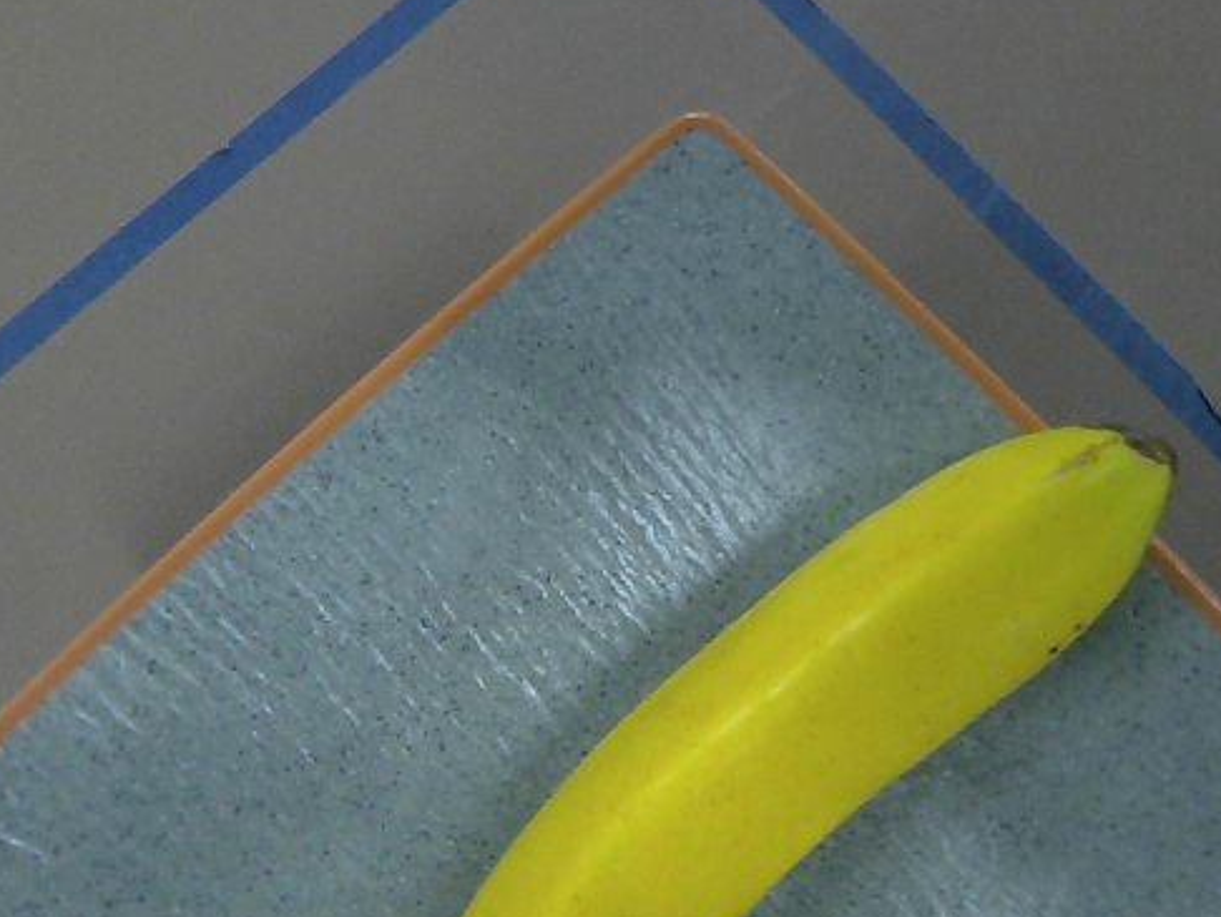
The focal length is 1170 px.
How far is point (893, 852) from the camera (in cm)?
21.6
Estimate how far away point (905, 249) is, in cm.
29.3
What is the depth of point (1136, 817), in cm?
21.9
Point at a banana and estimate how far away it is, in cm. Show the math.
Pixel: (963, 584)
Endpoints: (729, 625), (874, 792)
Size in pixels = sqrt((874 - 729)^2 + (792 - 625)^2) = 221 px
Physical size ≈ 3.9 cm
Depth = focal length * physical size / size in pixels = 1170 * 3.9 / 221 = 20.6 cm
